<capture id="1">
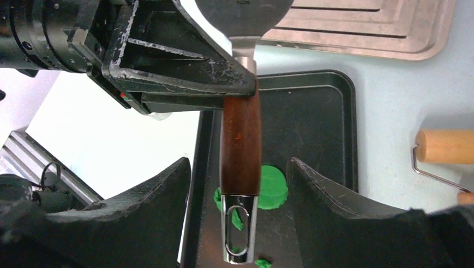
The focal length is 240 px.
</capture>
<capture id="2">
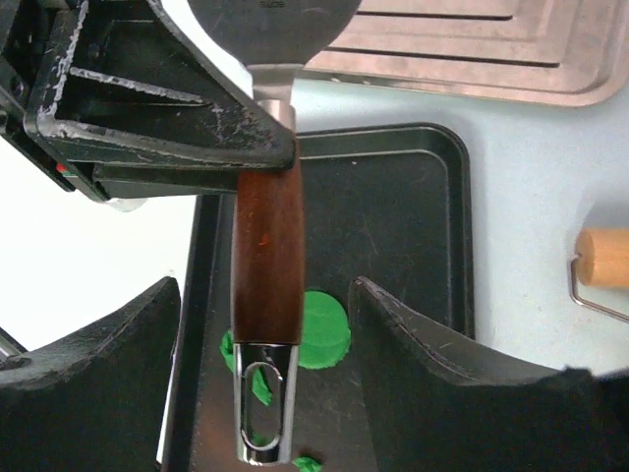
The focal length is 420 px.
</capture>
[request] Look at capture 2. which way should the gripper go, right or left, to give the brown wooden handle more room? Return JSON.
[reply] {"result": "left"}
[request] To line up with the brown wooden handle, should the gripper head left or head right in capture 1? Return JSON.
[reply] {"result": "right"}
